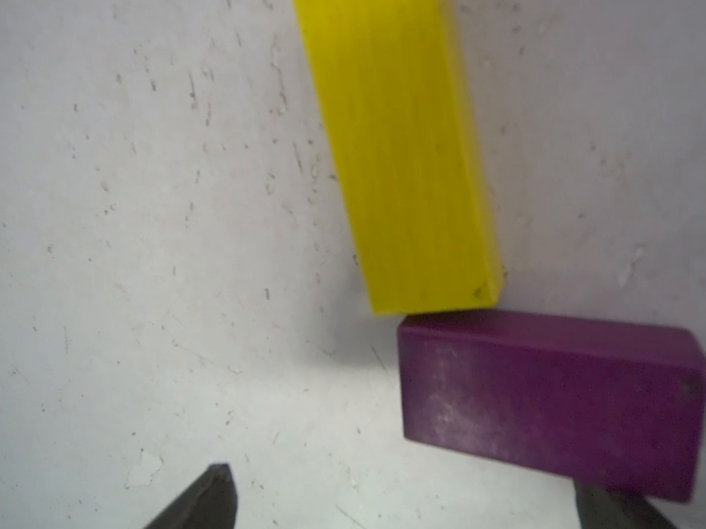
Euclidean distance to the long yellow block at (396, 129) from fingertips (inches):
3.0
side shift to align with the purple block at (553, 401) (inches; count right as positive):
1.2
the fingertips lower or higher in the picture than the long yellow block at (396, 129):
lower
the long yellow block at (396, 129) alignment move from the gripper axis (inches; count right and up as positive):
-0.1, 2.9
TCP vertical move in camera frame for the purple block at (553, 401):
up
